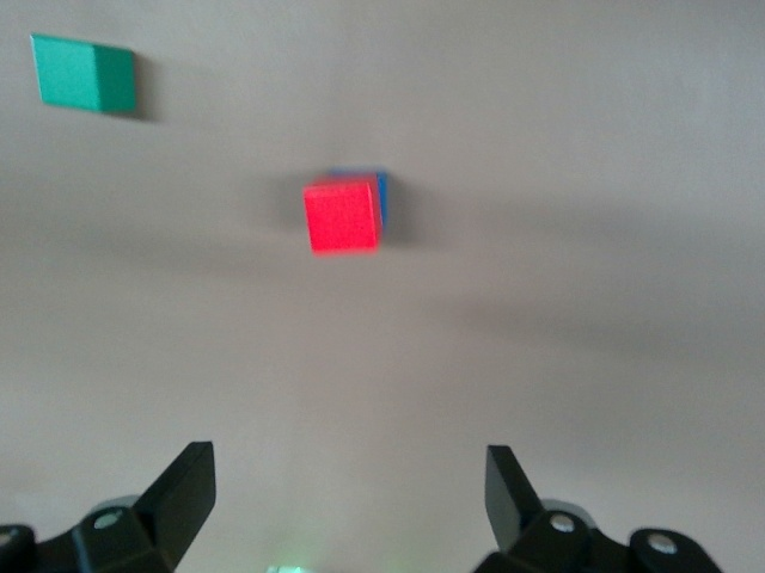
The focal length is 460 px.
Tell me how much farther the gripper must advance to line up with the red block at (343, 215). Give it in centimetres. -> 18.7
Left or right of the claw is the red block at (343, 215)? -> left
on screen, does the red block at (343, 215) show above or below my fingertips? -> above
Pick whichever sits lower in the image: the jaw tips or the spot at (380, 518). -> the spot at (380, 518)
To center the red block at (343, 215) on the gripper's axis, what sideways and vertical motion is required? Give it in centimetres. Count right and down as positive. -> (-1.8, -9.2)
